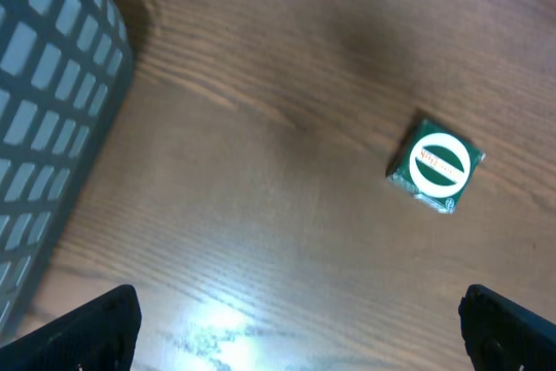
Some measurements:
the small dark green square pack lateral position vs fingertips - Right 13 cm
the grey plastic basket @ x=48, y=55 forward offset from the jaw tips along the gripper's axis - 14 cm
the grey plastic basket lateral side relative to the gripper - Left
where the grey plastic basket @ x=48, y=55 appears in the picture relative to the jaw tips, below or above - Above
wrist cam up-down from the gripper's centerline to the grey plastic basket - Up 6 cm
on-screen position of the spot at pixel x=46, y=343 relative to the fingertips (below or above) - Below
